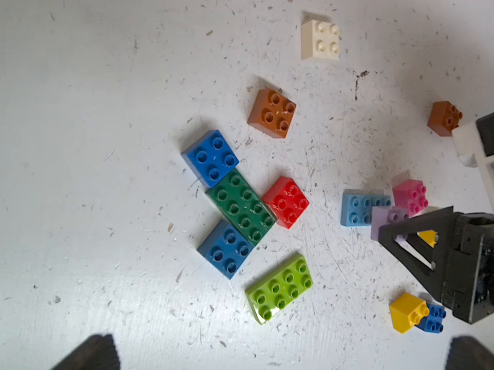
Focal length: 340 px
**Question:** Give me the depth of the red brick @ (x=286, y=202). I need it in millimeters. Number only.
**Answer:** 306

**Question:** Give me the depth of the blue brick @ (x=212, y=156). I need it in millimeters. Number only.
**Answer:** 269

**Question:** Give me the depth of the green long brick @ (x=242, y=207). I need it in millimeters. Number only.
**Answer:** 293

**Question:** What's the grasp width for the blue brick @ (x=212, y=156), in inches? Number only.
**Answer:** 1.3

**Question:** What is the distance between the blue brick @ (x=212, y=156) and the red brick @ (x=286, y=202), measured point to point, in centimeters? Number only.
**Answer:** 7.9

